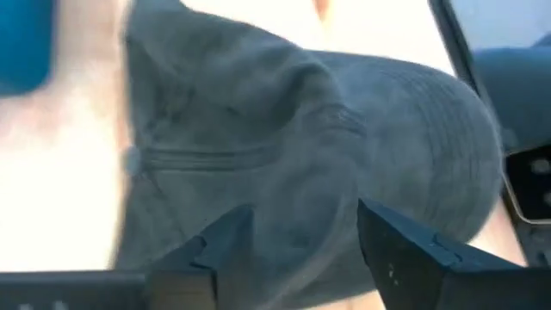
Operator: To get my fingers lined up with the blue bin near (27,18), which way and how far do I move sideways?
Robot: Estimate: 15.2 centimetres to the left.
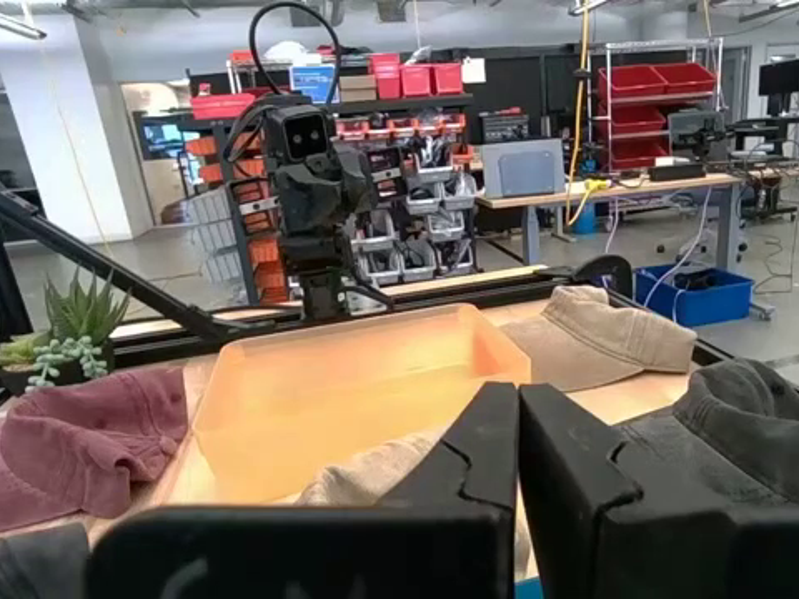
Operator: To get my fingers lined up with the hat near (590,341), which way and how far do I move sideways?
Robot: Estimate: 11.5 centimetres to the right.
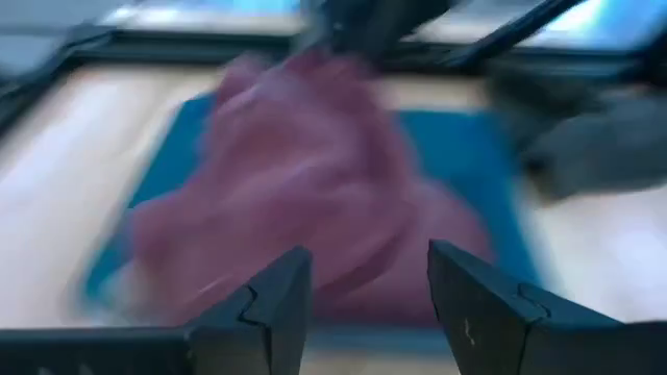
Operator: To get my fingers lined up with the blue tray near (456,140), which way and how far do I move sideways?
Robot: Estimate: 9.4 centimetres to the right.
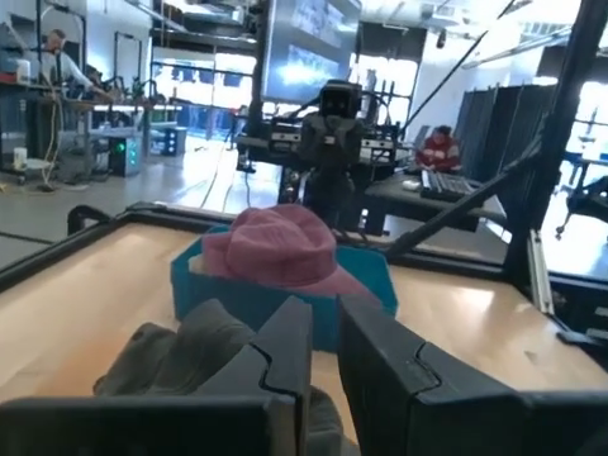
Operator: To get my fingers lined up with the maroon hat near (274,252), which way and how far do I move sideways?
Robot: Estimate: 1.9 centimetres to the left.
